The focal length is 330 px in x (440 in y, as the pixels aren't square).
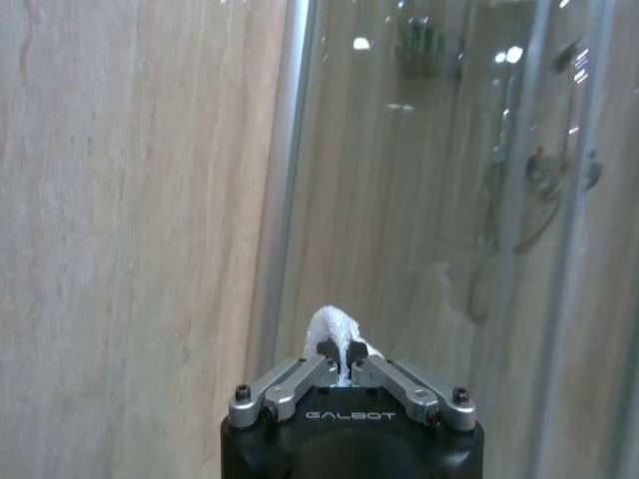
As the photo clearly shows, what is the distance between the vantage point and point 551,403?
17.52 inches

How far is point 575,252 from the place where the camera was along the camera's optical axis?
44.2cm

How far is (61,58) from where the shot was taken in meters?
0.283

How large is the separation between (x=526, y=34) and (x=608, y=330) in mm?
452

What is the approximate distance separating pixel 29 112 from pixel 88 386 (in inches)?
8.23

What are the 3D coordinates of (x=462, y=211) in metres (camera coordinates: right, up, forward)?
(0.204, 0.036, 0.478)

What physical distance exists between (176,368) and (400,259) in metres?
0.347

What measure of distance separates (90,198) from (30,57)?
0.097m

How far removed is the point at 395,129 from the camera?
520 millimetres

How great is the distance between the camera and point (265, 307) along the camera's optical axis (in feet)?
1.901

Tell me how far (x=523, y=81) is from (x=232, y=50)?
40.7 centimetres

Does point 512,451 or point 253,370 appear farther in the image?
point 253,370

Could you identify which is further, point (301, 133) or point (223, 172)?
point (301, 133)

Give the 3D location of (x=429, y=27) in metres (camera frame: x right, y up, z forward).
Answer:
(0.163, 0.251, 0.502)

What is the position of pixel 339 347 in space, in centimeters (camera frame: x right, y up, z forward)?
(0.9, -4.5, 18.5)

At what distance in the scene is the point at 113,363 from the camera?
0.362m

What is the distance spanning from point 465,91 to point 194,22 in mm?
378

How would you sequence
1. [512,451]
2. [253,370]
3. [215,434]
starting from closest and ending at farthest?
[512,451]
[215,434]
[253,370]

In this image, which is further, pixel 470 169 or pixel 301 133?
pixel 301 133

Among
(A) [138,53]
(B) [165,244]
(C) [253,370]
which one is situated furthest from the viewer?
(C) [253,370]

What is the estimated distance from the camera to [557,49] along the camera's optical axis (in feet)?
1.436

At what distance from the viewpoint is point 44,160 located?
0.282m

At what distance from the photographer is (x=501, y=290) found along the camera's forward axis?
456 millimetres
